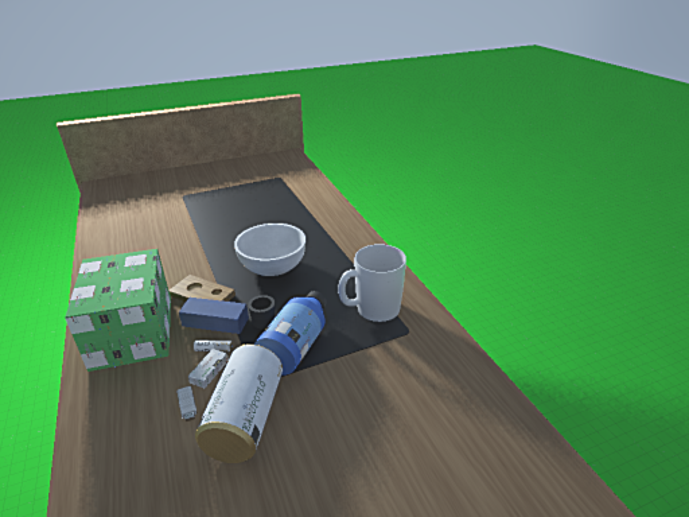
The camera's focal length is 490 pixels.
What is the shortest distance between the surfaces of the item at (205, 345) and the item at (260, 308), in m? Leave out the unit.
0.05
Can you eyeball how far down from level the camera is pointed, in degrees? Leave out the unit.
34
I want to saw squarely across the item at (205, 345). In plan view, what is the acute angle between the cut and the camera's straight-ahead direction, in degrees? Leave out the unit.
2
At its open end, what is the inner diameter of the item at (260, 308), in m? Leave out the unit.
0.03
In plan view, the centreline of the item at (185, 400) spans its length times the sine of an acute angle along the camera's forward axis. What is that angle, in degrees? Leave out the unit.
66
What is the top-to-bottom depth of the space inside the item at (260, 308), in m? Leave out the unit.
0.03
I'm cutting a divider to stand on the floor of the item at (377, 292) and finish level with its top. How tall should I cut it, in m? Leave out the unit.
0.08
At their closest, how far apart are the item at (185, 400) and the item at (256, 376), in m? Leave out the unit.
0.03
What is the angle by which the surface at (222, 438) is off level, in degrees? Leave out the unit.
90
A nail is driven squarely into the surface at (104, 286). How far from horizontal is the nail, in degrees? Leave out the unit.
90
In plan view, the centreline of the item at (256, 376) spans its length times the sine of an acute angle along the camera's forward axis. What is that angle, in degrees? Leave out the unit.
82
